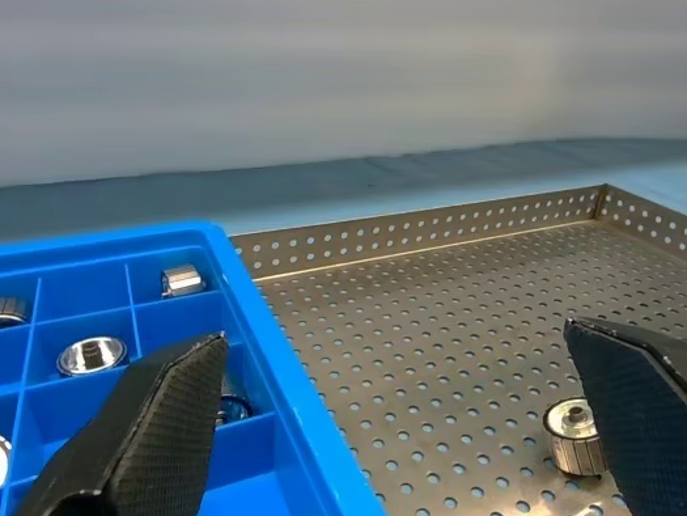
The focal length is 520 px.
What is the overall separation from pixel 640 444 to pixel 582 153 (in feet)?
2.469

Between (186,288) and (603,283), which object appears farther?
(603,283)

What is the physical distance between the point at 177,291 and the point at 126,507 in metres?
0.258

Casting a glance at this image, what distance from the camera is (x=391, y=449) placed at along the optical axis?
0.265 m

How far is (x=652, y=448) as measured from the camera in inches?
2.93

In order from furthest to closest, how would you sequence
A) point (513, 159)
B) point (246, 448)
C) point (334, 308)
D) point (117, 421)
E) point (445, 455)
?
1. point (513, 159)
2. point (334, 308)
3. point (445, 455)
4. point (246, 448)
5. point (117, 421)

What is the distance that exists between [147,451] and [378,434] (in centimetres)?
22.1

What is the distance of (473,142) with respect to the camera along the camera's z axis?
715 mm

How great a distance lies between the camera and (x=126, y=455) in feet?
0.210

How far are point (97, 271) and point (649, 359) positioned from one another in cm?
30.2

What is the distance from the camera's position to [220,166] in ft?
1.896

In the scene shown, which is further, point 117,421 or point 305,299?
point 305,299

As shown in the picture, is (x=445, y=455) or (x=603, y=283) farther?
(x=603, y=283)

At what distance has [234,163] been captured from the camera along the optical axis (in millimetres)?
583

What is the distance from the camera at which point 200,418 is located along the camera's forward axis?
3.47 inches

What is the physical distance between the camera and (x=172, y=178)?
0.554 meters

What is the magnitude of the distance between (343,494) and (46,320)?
210mm

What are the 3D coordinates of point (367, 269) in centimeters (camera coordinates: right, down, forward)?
(2.0, 1.0, 43.2)

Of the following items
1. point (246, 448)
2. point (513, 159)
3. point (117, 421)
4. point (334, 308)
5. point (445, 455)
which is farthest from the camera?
point (513, 159)

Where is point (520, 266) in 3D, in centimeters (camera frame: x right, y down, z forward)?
(15.3, 0.8, 44.7)

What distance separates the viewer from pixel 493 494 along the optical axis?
0.244 meters

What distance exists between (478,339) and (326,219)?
0.202 m

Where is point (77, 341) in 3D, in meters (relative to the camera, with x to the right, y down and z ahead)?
(-0.140, 0.044, 0.272)
